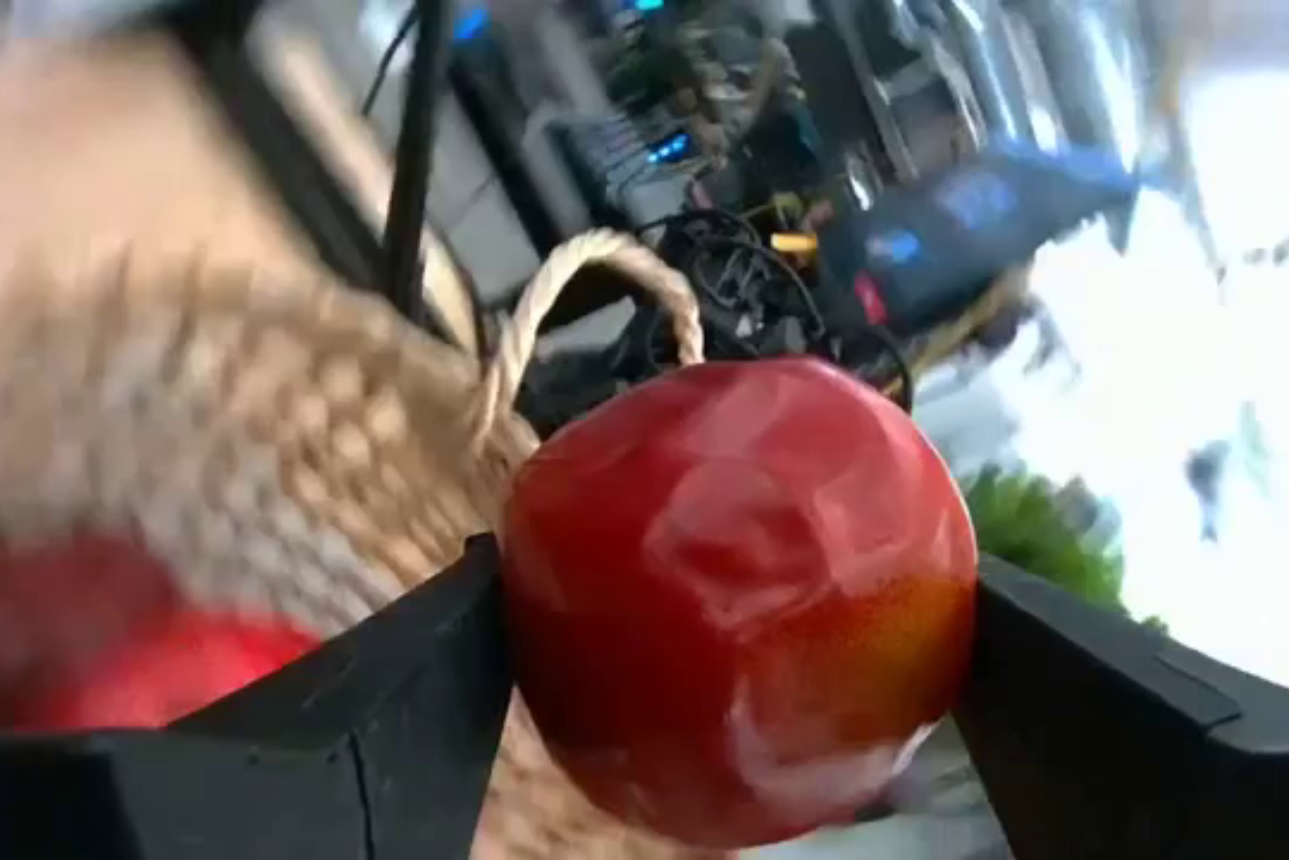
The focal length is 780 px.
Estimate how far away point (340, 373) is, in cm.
27.6
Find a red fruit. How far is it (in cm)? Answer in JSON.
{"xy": [741, 545], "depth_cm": 8.2}
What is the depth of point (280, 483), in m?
0.316
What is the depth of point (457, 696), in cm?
7.7
